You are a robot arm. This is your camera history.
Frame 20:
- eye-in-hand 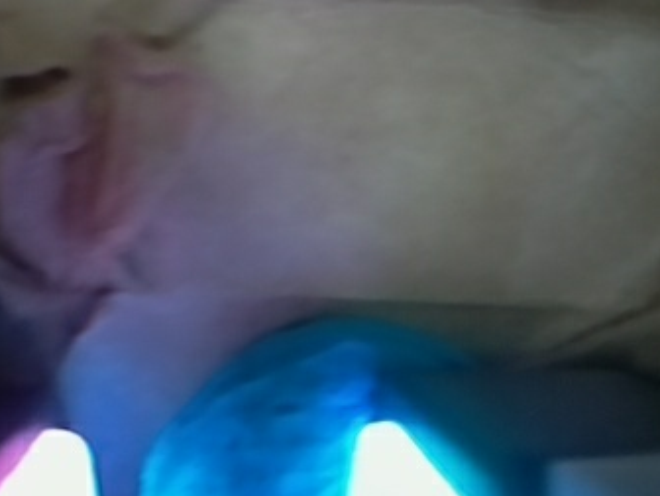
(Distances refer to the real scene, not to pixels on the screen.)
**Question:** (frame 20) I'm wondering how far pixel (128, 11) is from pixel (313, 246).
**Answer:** The distance is about 2.1 cm.

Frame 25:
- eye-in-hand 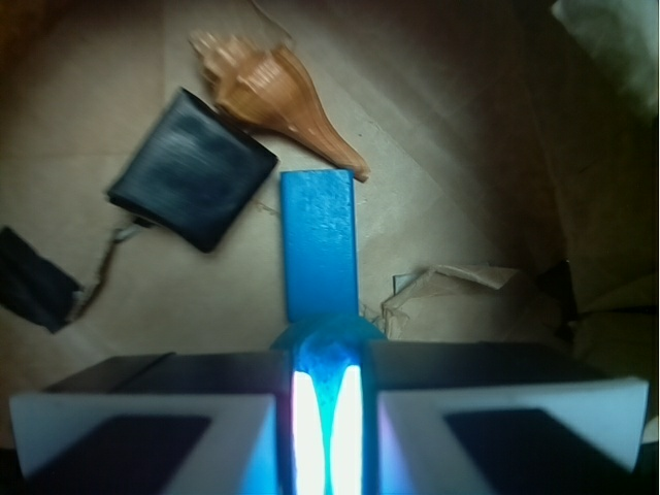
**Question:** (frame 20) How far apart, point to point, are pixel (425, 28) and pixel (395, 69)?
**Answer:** It's about 0.4 cm.

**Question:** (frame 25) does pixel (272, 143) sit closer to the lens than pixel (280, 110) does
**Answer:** No.

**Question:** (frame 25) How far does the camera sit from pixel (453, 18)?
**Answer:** That's 14.8 cm.

